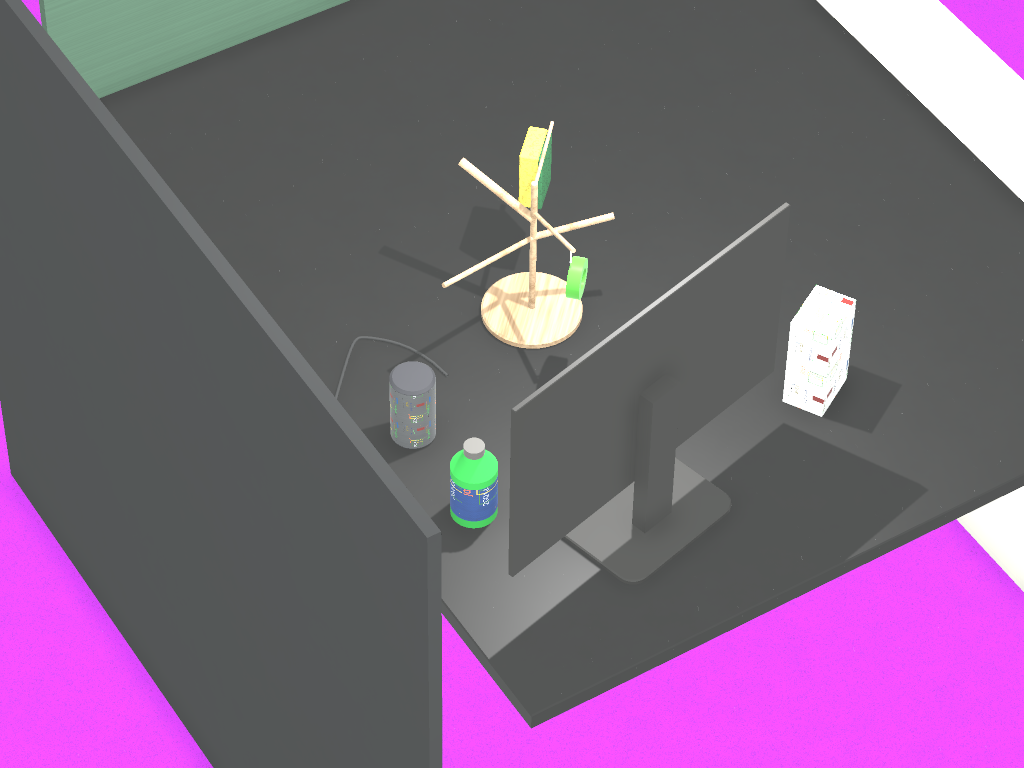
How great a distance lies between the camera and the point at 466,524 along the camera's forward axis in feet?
15.73

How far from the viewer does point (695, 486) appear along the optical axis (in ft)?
15.89

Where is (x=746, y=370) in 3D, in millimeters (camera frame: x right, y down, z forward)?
(331, -19, 4808)

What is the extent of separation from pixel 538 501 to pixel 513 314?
1.901 ft

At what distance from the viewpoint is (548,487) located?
454.8 centimetres

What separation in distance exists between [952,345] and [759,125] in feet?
1.78

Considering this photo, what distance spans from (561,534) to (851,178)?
94.8 centimetres

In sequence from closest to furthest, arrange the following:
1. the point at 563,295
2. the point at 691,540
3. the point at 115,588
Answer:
1. the point at 691,540
2. the point at 563,295
3. the point at 115,588

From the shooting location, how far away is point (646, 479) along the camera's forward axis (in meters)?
4.70

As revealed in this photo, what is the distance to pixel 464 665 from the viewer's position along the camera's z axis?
221.58 inches

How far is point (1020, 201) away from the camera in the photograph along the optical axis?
526.1 centimetres

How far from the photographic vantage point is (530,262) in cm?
500.3

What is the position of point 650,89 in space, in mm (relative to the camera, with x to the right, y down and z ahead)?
(221, -470, 5426)

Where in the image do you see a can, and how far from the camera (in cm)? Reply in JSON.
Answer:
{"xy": [412, 405], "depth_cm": 482.6}

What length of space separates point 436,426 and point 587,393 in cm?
49.2

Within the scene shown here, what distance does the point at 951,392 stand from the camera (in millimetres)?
4986

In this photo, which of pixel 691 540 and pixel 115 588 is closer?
pixel 691 540
